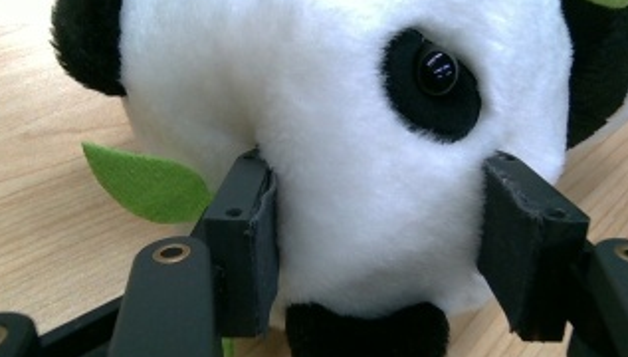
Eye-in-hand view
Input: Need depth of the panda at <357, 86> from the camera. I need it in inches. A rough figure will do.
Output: 3 in.
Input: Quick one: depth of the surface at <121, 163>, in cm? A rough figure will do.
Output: 12 cm.
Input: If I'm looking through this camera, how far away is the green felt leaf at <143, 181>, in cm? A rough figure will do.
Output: 13 cm.
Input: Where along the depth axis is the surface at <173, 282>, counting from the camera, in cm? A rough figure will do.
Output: 6 cm.
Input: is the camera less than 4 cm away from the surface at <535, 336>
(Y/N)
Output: N.
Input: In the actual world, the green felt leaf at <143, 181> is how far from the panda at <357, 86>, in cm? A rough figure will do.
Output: 7 cm.
